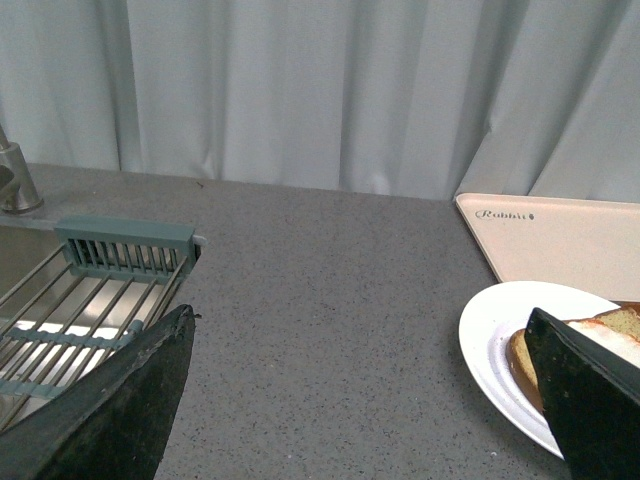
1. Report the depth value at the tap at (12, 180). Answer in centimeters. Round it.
56 centimeters.
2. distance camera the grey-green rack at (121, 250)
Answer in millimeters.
538 millimeters.
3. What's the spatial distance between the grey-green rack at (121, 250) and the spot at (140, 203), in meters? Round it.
0.12 meters.
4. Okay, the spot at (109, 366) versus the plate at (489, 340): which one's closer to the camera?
The spot at (109, 366).
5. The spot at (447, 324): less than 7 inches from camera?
No.
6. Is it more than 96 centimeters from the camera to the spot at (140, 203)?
No.
